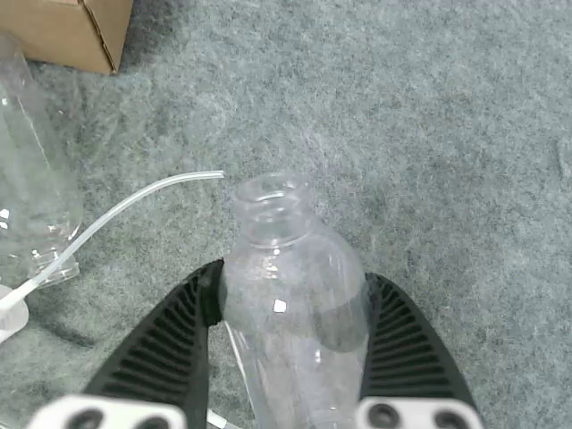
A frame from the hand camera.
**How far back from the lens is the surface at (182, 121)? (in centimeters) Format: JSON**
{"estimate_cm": 21.2}

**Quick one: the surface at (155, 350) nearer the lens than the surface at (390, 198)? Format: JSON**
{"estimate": true}

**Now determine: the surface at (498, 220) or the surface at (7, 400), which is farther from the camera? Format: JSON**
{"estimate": "surface at (498, 220)"}

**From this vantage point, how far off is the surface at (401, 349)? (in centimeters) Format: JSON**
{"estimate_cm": 9.4}

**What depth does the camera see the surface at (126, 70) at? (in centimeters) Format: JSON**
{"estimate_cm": 21.1}

